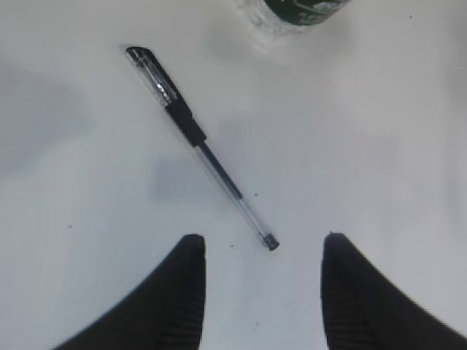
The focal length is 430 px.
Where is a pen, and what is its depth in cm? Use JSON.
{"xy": [168, 96], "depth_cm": 25.5}
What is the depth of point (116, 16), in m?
0.252
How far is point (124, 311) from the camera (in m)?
0.080
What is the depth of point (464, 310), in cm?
34.8
